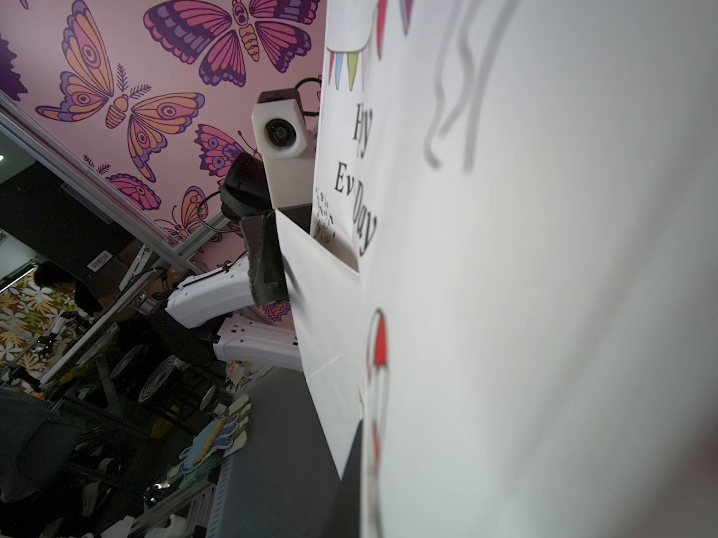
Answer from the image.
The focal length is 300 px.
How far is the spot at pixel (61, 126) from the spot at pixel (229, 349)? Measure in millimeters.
About 522 millimeters
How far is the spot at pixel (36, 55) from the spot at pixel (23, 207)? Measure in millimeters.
About 302 millimeters
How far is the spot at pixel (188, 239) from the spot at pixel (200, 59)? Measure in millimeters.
About 342 millimeters
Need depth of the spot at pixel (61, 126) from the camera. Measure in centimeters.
About 59.8 centimeters
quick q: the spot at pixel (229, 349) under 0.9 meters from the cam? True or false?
True
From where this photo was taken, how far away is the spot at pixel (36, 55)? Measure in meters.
About 0.546 meters
